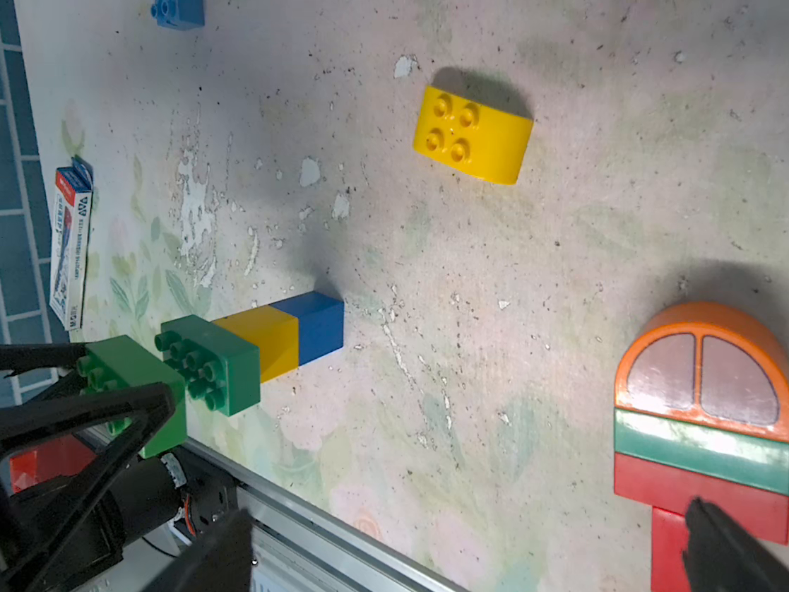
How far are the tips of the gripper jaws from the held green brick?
8.0 in
